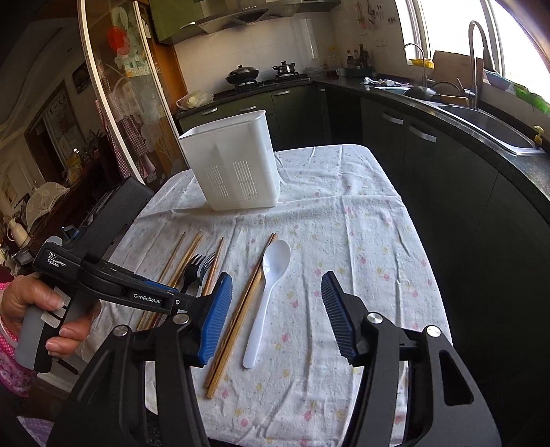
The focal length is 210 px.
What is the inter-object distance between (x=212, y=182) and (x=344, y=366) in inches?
13.03

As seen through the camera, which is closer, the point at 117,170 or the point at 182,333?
the point at 182,333

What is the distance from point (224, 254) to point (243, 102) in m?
1.713

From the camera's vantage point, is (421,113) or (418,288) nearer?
(418,288)

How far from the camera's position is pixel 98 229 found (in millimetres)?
120

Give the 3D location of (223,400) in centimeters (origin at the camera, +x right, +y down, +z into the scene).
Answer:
(-5.2, 17.6, 15.2)

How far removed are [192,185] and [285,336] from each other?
0.450 m

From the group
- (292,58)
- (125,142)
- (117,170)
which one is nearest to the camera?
(125,142)

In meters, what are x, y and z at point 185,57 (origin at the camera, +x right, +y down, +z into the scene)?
(-0.967, -1.814, 1.627)

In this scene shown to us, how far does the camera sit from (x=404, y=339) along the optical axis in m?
0.063

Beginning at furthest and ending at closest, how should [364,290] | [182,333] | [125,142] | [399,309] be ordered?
[125,142] → [364,290] → [399,309] → [182,333]

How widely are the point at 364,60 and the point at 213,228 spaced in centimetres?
189.4

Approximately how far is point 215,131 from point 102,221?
209mm

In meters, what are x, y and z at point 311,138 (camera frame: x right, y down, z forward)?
(0.351, -0.814, 1.907)

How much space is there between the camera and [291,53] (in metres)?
1.732

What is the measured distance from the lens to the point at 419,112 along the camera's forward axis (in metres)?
0.474

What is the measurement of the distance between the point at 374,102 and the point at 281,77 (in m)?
1.326

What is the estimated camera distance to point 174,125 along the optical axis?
159.3 centimetres

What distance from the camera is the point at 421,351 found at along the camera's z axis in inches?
2.12

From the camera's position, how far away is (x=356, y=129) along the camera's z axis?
1056mm

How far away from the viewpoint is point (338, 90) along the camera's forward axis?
109.1cm

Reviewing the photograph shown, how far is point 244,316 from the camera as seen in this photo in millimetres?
223
